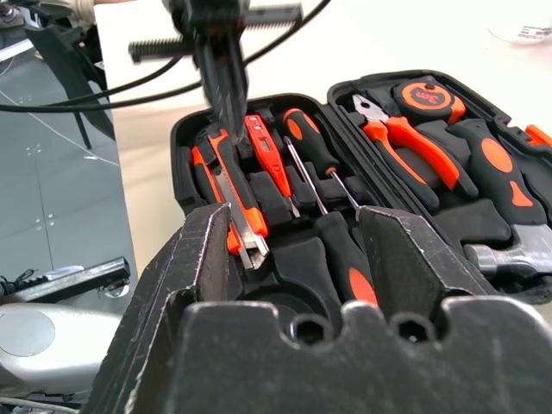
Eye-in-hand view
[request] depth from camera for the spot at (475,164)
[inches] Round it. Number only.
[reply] 10
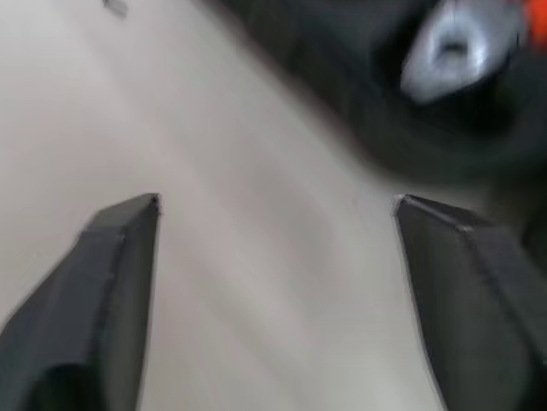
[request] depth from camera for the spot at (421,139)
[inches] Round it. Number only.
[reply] 5
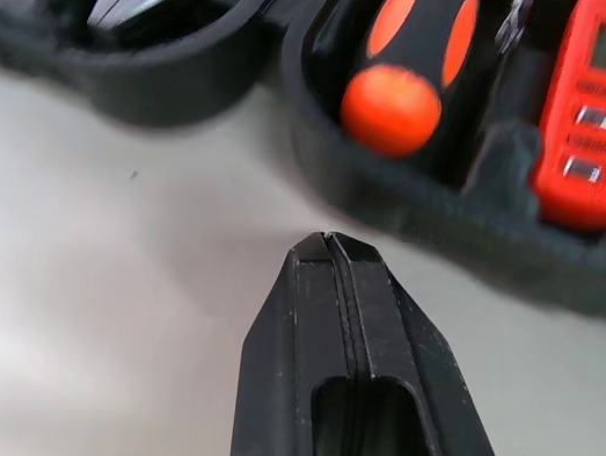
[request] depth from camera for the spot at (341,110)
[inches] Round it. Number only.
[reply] 4
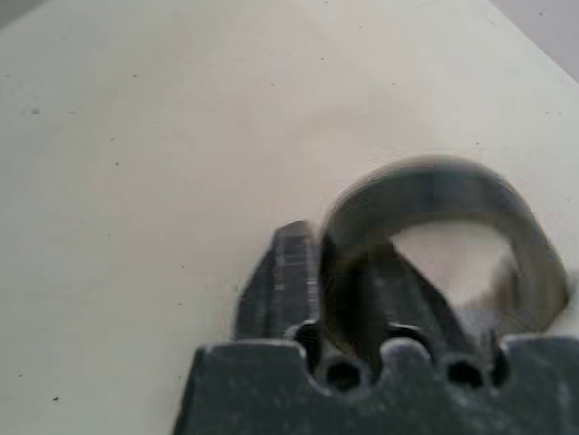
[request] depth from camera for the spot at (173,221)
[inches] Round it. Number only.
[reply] 4
